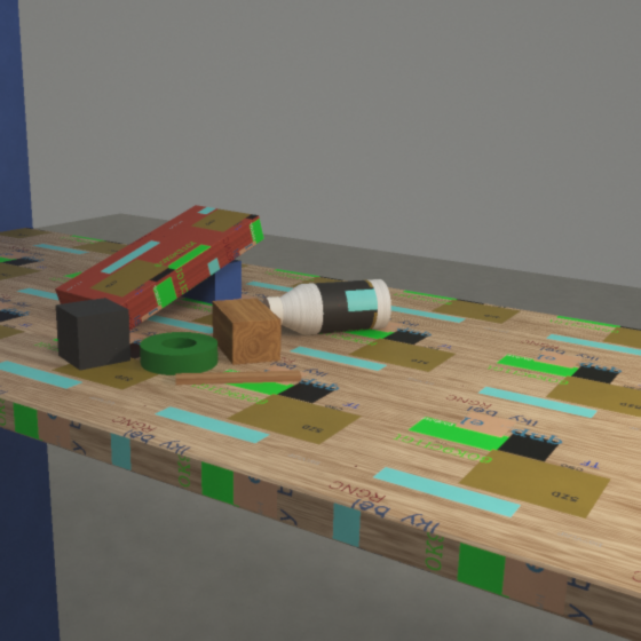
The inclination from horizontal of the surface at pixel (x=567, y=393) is 0 deg.
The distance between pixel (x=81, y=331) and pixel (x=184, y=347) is 0.097 m.
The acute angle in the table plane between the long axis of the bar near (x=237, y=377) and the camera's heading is 81 deg.
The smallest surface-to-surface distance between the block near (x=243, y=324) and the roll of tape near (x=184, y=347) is 0.010 m.
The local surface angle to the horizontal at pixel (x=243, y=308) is 0 deg.
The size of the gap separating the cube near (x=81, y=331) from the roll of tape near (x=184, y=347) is 0.010 m.
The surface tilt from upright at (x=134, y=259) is 72 deg.
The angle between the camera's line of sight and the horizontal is 16 deg.
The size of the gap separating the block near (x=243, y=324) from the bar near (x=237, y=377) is 0.034 m.
